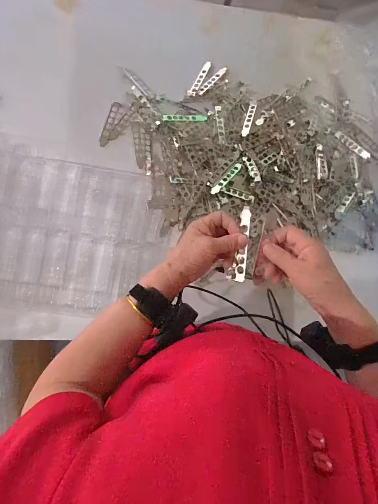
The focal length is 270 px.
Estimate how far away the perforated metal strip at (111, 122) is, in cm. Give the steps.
Edges: (118, 102), (104, 147)
Physical size: about 11.6 cm
Size in pixels = sqrt((118 - 104)^2 + (147 - 102)^2) = 47 px
Distance from the camera = focal length * physical size / size in pixels = 270 * 11.6 / 47 = 66.6 cm
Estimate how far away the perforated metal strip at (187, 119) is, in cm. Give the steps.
Edges: (161, 118), (207, 118)
Physical size: about 11.4 cm
Size in pixels = 207 - 161 = 46 px
Distance from the camera = focal length * physical size / size in pixels = 270 * 11.4 / 46 = 66.9 cm
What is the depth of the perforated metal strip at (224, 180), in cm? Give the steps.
Edges: (241, 163), (211, 194)
Physical size: about 10.3 cm
Size in pixels = sqrt((241 - 211)^2 + (194 - 163)^2) = 43 px
Distance from the camera = focal length * physical size / size in pixels = 270 * 10.3 / 43 = 64.7 cm
